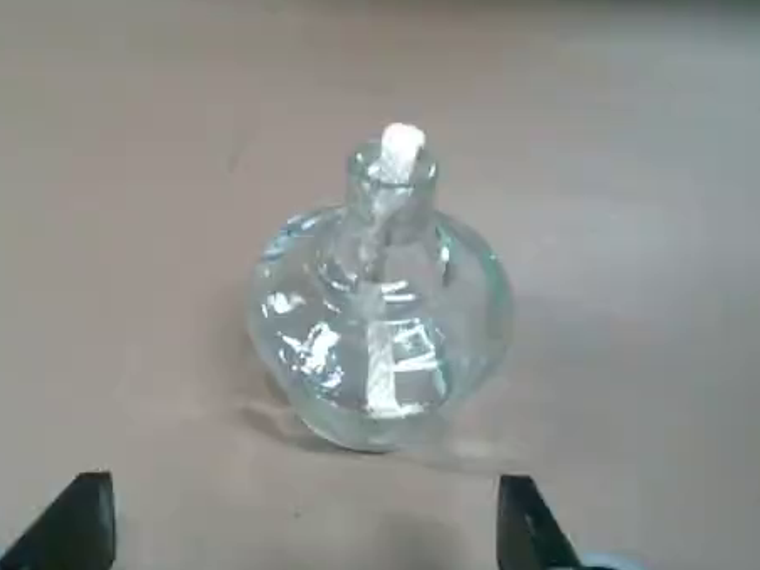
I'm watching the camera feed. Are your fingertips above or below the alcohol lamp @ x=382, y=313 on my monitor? The fingertips appear below the alcohol lamp @ x=382, y=313 in the 2D image.
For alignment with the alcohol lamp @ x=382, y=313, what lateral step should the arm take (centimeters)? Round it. 2 centimetres right, more or less.
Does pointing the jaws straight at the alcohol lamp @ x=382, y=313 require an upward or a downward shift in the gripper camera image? Up from the camera's view.
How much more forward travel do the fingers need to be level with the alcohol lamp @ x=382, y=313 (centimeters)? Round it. 4 centimetres along the approach axis.
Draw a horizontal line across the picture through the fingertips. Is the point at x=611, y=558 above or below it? The point at x=611, y=558 appears below the fingertips in the picture.
